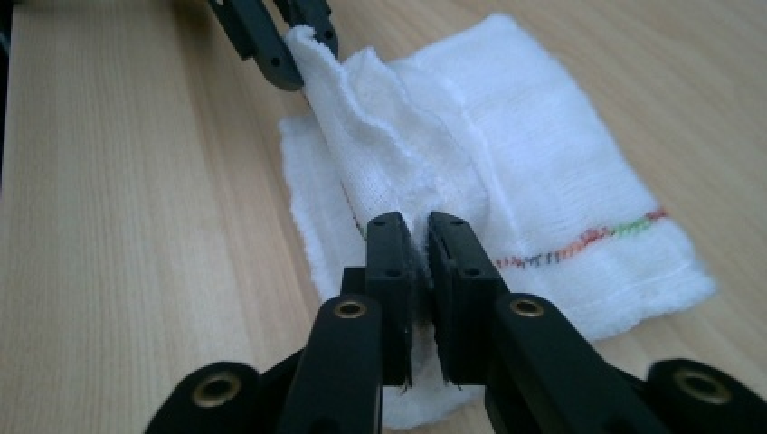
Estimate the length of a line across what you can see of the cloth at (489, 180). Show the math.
Physical size ≈ 12.7 cm
Endpoints: (292, 193), (631, 171)
Size in pixels = √((631 − 292)² + (193 − 171)²) = 340 px
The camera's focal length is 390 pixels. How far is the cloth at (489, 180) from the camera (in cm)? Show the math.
Depth = focal length × physical size ÷ size in pixels = 390 × 12.7 ÷ 340 = 14.6 cm
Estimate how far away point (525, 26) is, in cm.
23.4
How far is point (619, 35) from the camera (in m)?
0.232
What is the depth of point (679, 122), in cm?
19.8
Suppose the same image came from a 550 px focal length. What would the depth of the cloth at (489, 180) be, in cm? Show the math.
Depth = focal length × physical size ÷ size in pixels = 550 × 12.7 ÷ 340 = 20.5 cm
